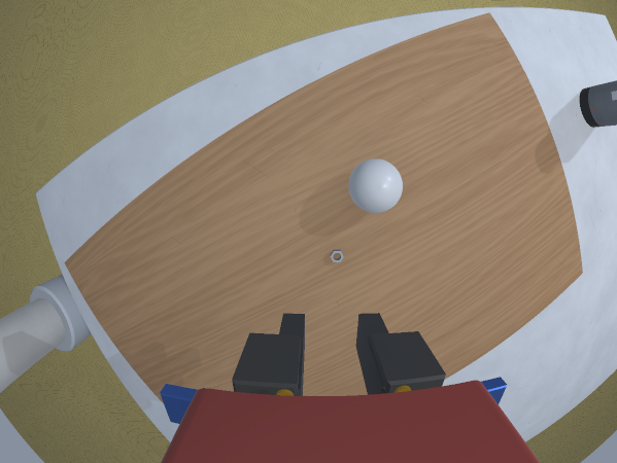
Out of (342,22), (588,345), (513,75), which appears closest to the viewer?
(513,75)

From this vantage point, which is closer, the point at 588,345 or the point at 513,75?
the point at 513,75

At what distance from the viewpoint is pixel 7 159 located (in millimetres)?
973

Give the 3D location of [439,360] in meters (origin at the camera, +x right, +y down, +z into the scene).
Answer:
(0.136, 0.135, 0.255)

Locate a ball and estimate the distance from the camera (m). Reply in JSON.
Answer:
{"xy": [375, 185], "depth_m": 0.183}

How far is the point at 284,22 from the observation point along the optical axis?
34.80 inches

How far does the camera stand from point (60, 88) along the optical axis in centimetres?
91.2

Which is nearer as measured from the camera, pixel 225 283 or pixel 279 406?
pixel 279 406

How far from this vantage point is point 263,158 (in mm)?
219

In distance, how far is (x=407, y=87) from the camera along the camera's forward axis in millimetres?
206

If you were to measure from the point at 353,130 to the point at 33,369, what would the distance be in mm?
2645

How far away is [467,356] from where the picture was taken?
10.02 inches

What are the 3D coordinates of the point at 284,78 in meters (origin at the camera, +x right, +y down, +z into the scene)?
(-0.019, -0.123, 0.207)

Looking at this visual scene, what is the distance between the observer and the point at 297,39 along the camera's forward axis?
2.951 feet

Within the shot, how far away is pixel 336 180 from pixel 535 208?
207mm

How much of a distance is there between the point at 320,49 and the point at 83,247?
0.30m

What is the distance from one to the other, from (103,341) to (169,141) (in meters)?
0.24

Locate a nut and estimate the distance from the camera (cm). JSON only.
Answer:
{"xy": [336, 259], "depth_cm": 23.1}

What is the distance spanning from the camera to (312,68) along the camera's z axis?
0.20 meters

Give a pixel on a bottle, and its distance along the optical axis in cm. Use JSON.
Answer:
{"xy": [601, 105], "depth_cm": 16.8}
